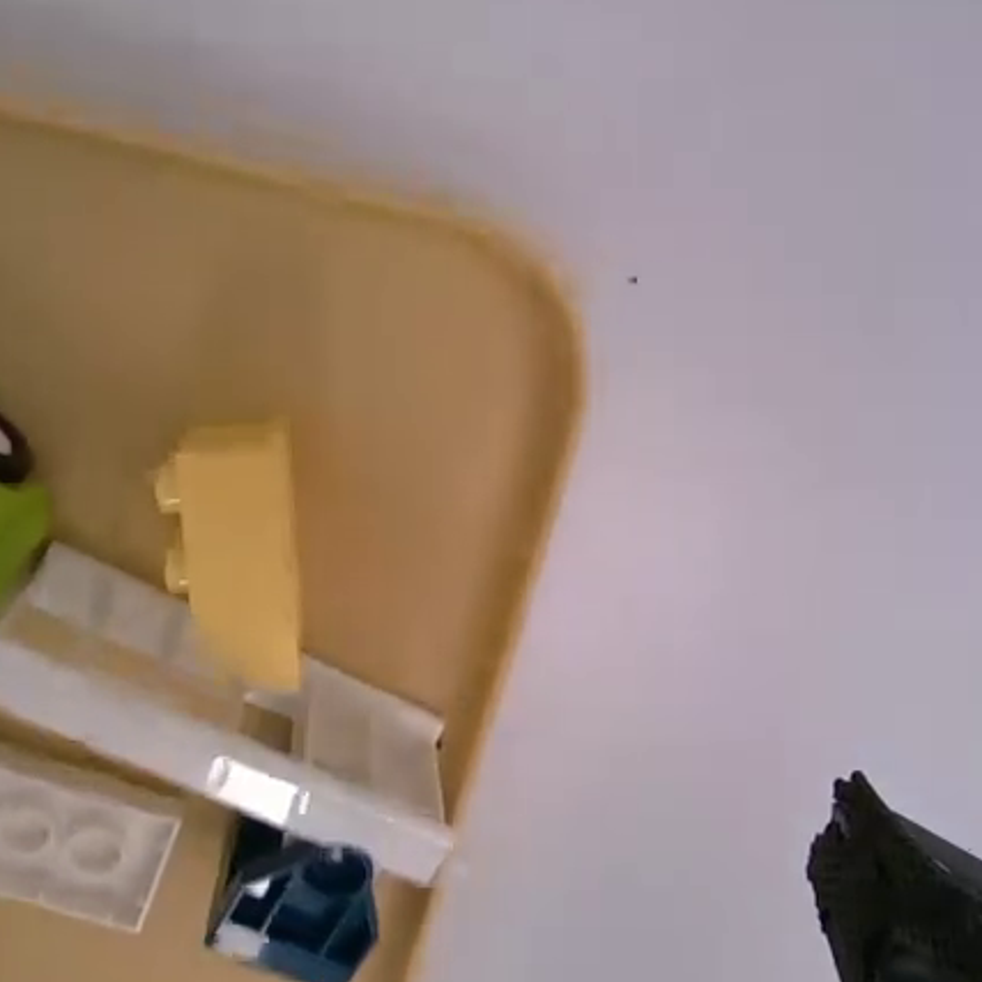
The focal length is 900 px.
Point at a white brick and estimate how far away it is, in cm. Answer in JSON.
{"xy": [31, 826], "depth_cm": 20.5}
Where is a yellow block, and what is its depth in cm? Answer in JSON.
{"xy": [235, 548], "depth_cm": 17.2}
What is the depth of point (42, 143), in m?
0.177
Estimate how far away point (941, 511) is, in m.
0.210
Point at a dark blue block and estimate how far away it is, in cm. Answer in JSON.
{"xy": [297, 909], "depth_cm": 18.8}
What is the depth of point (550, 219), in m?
0.189
